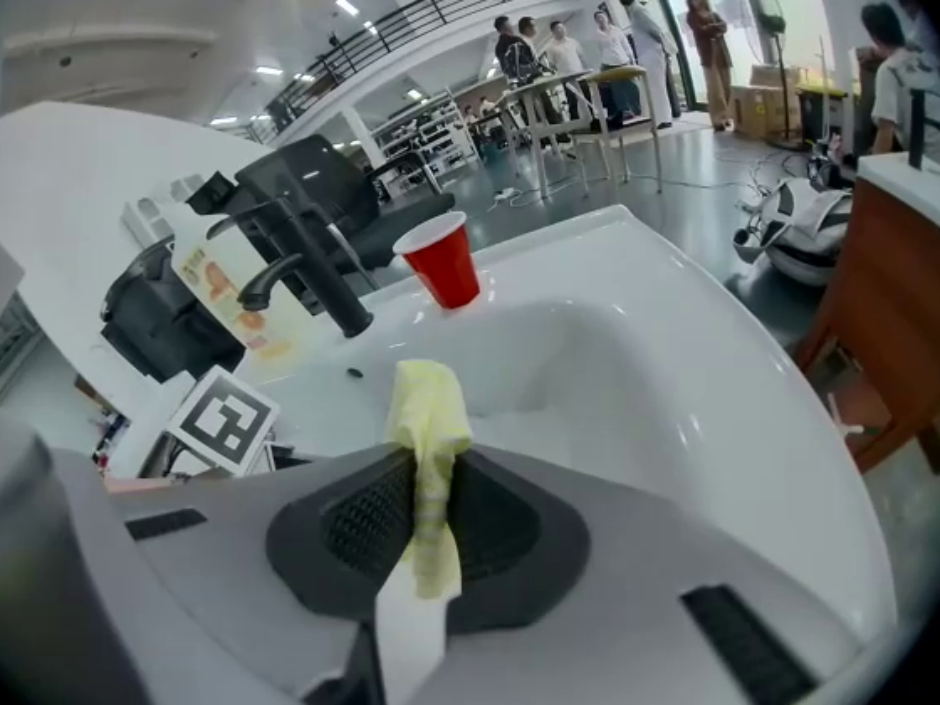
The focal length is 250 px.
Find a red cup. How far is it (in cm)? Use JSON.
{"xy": [443, 262], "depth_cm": 21.7}
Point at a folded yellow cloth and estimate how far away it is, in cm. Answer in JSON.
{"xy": [428, 430], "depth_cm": 9.5}
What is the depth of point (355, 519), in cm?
6.1
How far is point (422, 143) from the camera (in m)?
4.565
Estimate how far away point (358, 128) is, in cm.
429.8
